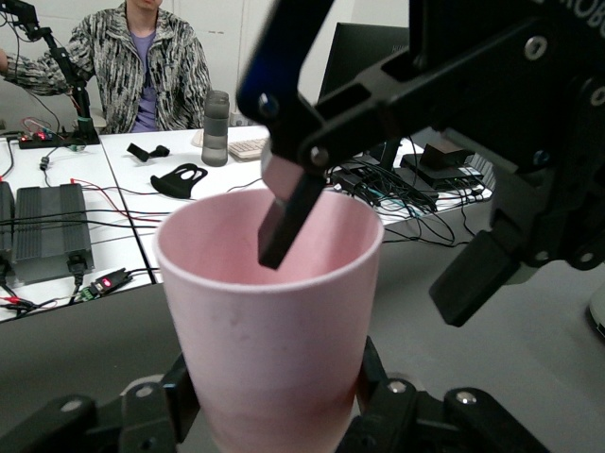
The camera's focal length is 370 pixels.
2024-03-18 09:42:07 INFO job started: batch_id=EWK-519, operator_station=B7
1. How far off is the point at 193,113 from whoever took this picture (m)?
1.6 meters.
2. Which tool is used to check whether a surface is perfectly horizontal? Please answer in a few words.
A spirit level
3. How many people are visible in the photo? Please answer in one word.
One
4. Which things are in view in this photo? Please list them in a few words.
Cup, robot arms, person, bottle, cables, table, monitor
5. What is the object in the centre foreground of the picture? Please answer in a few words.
A pink cup
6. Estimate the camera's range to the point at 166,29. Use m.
1.5 meters.
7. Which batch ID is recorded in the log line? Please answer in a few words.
EWK-519
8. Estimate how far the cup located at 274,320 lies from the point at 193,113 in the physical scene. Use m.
1.6 meters.
